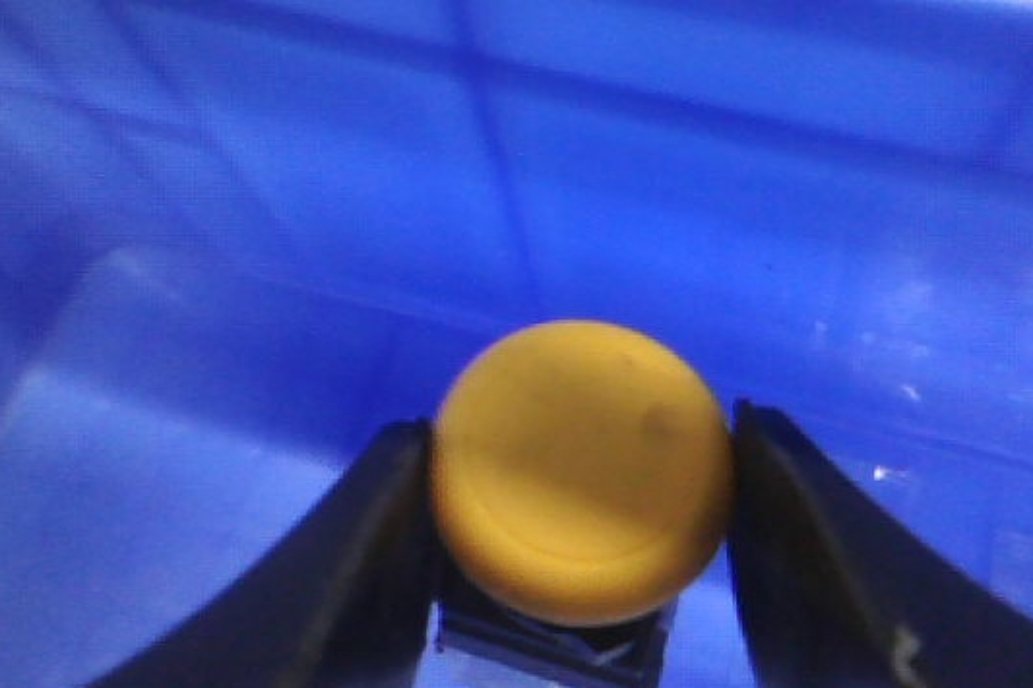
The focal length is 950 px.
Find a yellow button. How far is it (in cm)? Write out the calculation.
Pixel: (584, 462)
Opposite edges: (581, 322), (581, 625)
Apparent size = 625 - 322 = 303 px
Real size ≈ 3.3 cm
Distance from the camera = focal length * real size / apparent size = 950 * 3.3 / 303 = 10.3 cm
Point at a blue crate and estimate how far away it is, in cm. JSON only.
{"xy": [344, 88], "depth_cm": 14.8}
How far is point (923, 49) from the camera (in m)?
0.102
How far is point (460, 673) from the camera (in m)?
0.125
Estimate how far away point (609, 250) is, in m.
0.173
